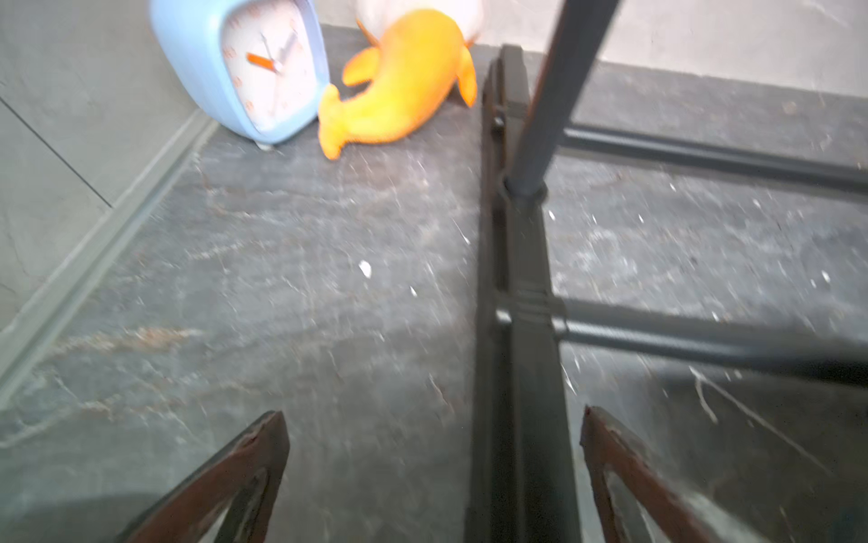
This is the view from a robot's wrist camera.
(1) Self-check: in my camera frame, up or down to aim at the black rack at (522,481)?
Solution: down
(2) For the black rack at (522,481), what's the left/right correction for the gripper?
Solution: 31 mm right
